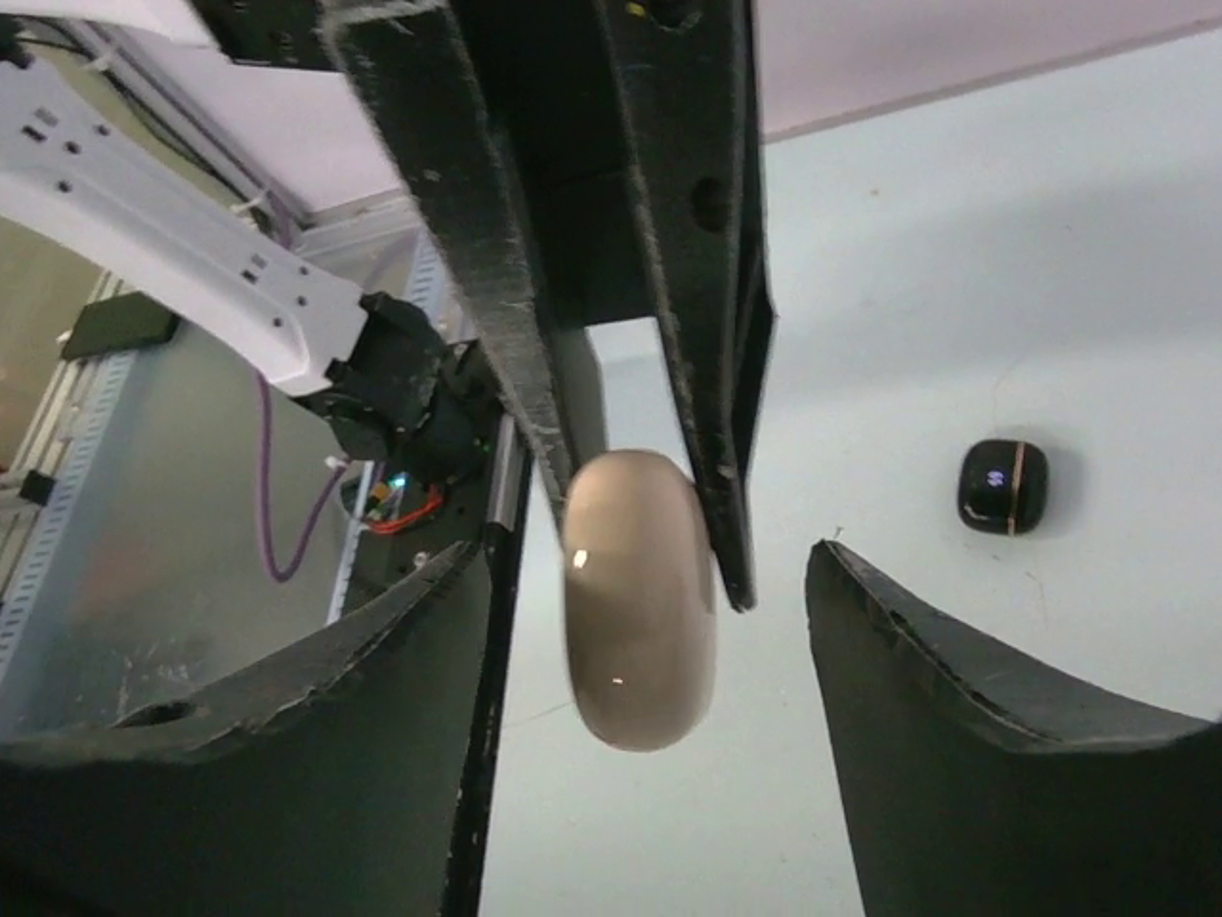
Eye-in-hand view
Input: Length of the pale earbud seen at column 640, row 587 (longest side)?
A. 10.6 cm
B. 5.1 cm
Output: B
Input: Wider than 4 cm? I mean the pale earbud seen at column 640, row 587.
A. Yes
B. No
Output: B
Input: Range to the pale earbud seen at column 640, row 587?
A. 13.3 cm
B. 20.9 cm
Output: A
